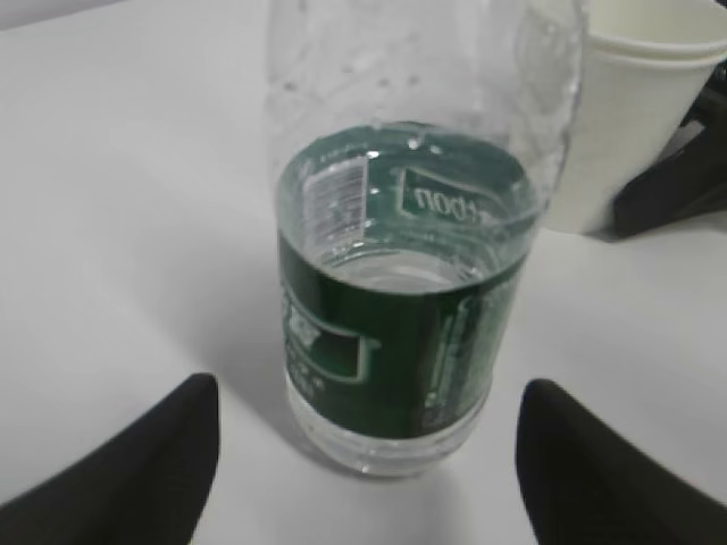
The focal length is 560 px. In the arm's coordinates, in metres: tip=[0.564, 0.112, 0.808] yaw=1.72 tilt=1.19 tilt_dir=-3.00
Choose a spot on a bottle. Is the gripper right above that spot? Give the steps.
Bottle: at (403, 329)
Going straight down, the gripper lands at: (373, 400)
Offset right in the image ~ 0.006 m
Offset up in the image ~ 0.003 m
Image right, in the arm's axes = (cos(yaw), sin(yaw)) = (cos(1.72), sin(1.72)) = (-0.149, 0.989)
Image up, in the arm's axes = (-sin(yaw), cos(yaw)) = (-0.989, -0.149)
Move = offset right * image right + offset up * image up = 0.006 * (-0.149, 0.989) + 0.003 * (-0.989, -0.149) = (-0.004, 0.005) m
Target = tip + move = (0.564, 0.112) + (-0.004, 0.005) = (0.560, 0.117) m
Distance to move = sqrt((-0.004)**2 + 0.005**2) = 0.006 m
Lined up (within 0.02 m)? 0.006 < 0.02, so yes
